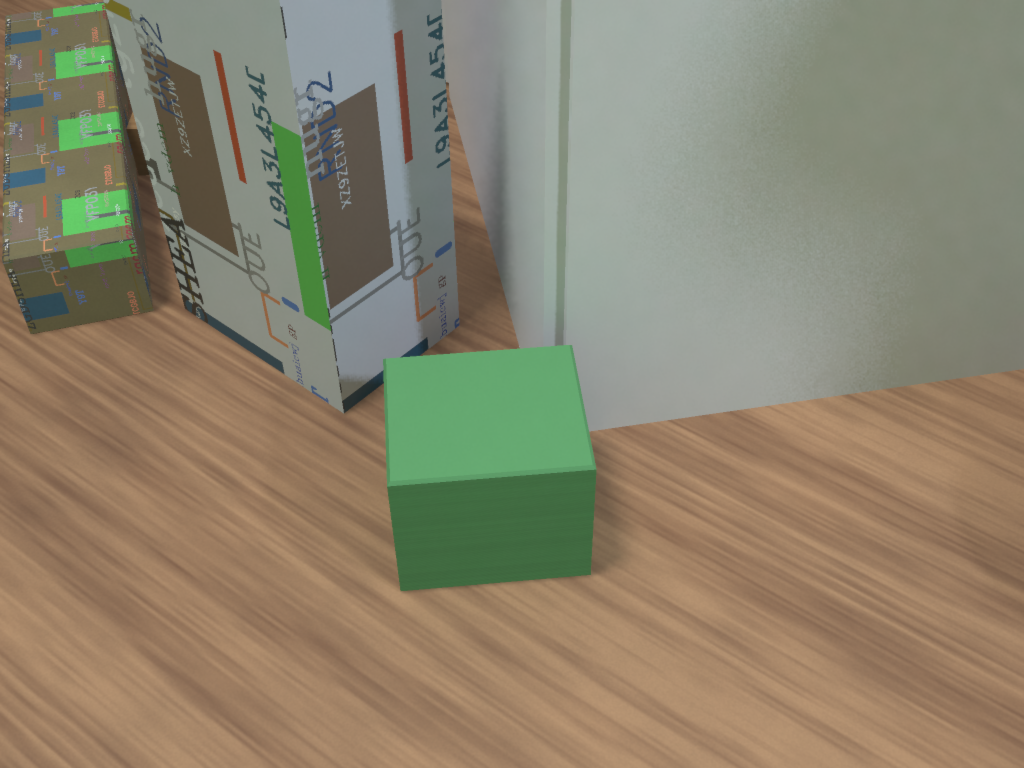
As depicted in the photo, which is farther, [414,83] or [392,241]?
[392,241]

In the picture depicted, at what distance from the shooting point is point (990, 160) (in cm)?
36.9

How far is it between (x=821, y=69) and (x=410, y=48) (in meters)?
0.12

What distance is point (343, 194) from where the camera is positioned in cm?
37.3

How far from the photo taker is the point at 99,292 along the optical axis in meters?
0.46

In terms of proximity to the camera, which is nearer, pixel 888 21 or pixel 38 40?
pixel 888 21

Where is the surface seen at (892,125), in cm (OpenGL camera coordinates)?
(11.0, 7.5, -35.3)

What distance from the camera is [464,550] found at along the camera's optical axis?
14.21 inches

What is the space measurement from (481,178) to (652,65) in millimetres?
180

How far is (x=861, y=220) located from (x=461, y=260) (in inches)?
6.73

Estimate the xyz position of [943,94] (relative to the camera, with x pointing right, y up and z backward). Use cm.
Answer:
(12.4, 8.3, -34.8)

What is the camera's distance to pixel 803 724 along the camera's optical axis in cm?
33.9

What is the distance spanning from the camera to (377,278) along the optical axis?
1.332ft

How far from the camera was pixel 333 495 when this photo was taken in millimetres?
401

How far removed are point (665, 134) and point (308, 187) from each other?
0.11 meters

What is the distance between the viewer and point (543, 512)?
352mm

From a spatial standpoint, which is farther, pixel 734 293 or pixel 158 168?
pixel 158 168
